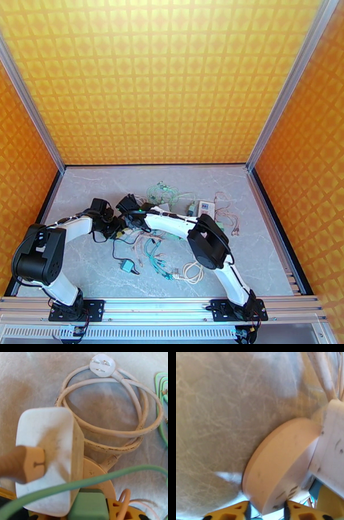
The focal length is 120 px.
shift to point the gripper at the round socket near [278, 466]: 1 centimeter right, 4 centimeters up
